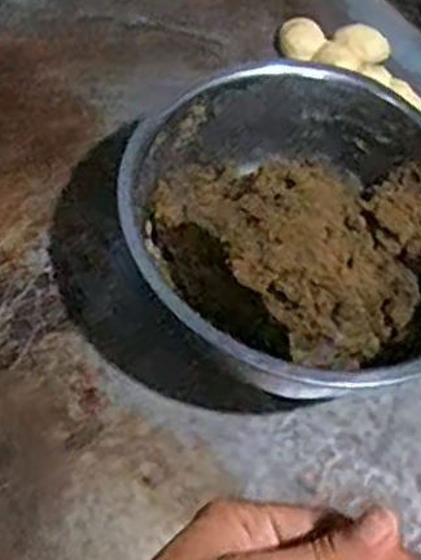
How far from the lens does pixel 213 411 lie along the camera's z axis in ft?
2.598

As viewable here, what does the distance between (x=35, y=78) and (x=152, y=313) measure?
13.34 inches

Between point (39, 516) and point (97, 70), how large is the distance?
1.710ft

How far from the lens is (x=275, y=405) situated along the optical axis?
0.800 meters

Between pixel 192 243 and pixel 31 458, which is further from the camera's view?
pixel 192 243

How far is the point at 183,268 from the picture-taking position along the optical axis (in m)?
0.838

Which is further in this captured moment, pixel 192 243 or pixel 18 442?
pixel 192 243

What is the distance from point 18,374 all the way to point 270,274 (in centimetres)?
24.9

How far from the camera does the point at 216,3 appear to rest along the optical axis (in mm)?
1080

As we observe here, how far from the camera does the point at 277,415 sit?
0.799 meters

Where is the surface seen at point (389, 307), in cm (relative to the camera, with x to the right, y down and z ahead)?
(17.1, 2.5, 83.6)

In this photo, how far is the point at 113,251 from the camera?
836mm

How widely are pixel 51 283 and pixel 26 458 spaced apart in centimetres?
17.3

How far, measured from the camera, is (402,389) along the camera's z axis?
0.827 metres

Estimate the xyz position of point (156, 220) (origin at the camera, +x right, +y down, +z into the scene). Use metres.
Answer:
(-0.054, -0.059, 0.837)

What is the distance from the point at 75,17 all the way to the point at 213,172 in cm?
30.4

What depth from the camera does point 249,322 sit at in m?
0.847

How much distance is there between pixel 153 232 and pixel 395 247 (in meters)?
0.235

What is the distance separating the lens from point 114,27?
101.1 centimetres

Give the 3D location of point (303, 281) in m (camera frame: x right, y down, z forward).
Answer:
(0.080, 0.000, 0.744)
